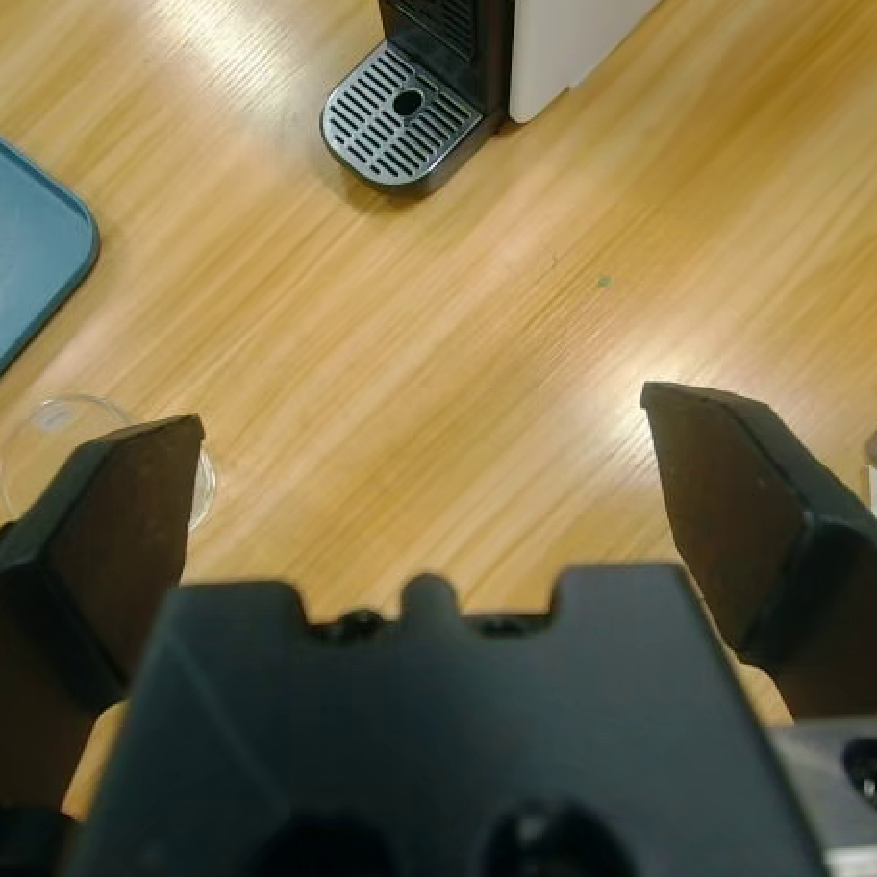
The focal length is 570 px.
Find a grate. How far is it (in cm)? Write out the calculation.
Location: (395, 120)
Endpoints: (352, 166), (434, 77)
Apparent size = sqrt((434 - 352)**2 + (166 - 77)**2) = 121 px
Real size ~ 7.4 cm
Depth = focal length * real size / apparent size = 570 * 7.4 / 121 = 34.9 cm
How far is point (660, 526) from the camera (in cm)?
31.8
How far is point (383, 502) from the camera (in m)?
0.334
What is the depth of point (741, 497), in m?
0.089
